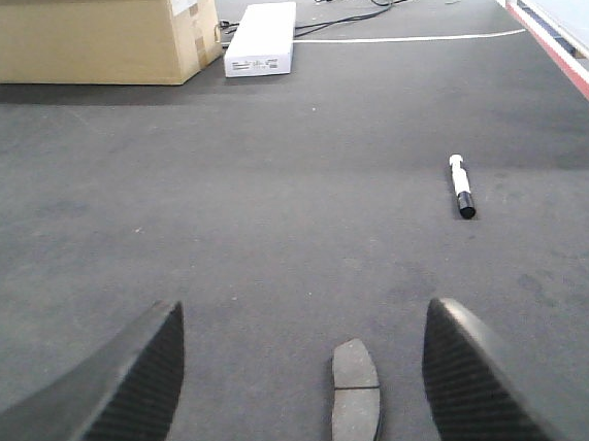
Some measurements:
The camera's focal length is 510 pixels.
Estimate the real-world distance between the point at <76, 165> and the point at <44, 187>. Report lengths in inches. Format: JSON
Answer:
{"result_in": 2.7}
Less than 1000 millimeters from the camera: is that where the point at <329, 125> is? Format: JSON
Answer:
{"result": true}
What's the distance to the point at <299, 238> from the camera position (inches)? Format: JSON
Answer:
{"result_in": 22.6}
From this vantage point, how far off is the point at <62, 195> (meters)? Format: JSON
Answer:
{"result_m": 0.701}
